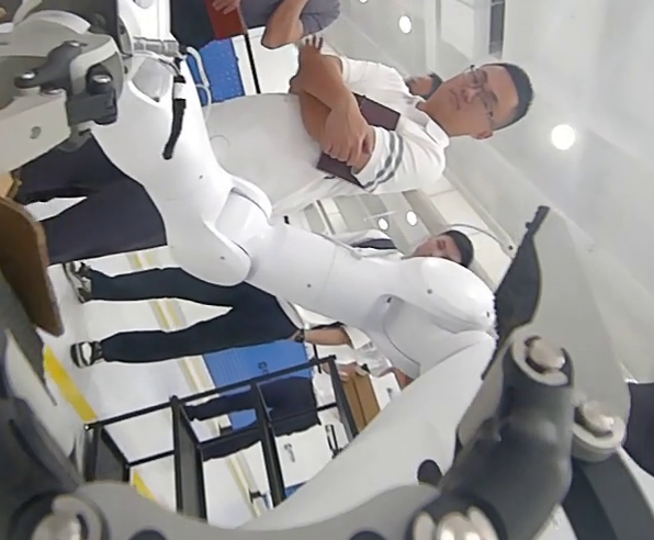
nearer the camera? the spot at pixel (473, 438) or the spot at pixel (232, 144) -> spot at pixel (473, 438)
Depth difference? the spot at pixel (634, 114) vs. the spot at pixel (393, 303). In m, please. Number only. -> 2.82
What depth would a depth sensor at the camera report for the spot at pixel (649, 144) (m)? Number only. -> 3.46
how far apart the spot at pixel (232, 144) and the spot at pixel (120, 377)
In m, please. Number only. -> 1.96
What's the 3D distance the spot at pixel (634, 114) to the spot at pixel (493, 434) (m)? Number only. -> 4.05
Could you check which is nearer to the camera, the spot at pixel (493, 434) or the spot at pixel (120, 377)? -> spot at pixel (493, 434)
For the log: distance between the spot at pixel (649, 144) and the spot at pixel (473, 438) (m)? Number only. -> 4.03
